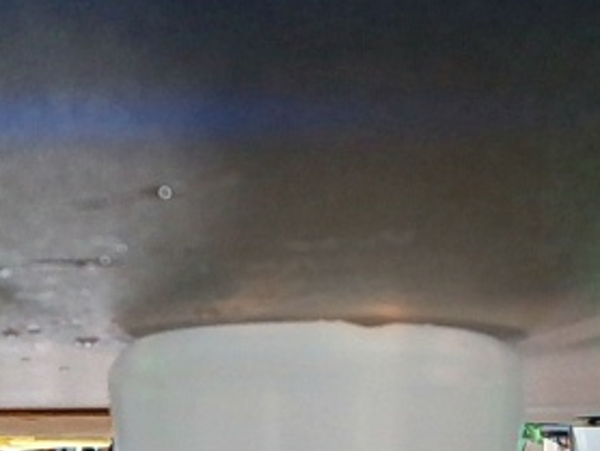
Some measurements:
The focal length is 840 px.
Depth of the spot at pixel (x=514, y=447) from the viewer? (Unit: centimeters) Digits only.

13.7

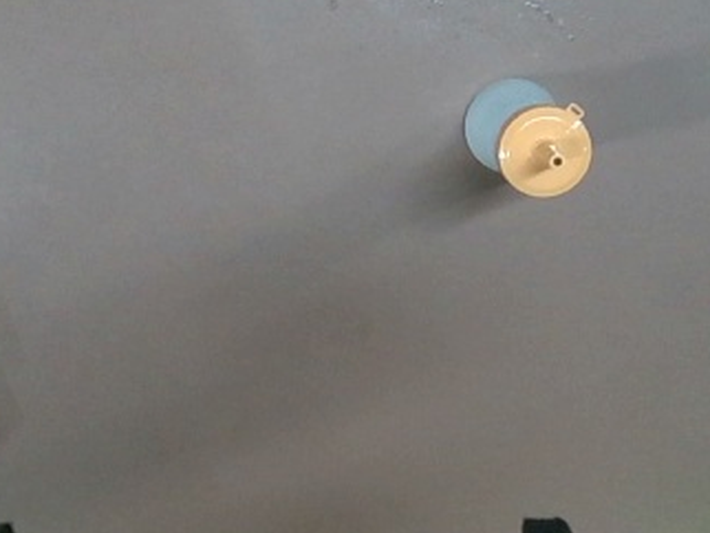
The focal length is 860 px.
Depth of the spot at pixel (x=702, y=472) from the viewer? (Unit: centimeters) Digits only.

70.9

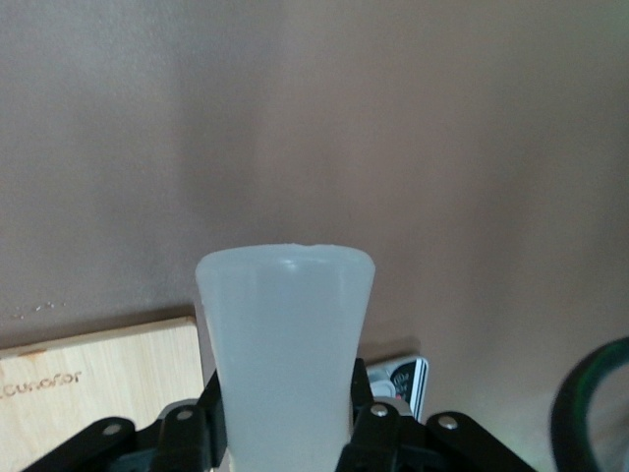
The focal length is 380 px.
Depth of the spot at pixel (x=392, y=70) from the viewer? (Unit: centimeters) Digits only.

30.3

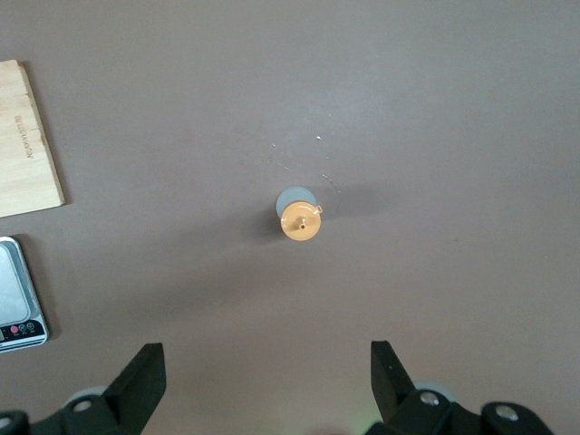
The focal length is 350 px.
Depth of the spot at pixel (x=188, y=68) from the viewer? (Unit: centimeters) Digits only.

58.2

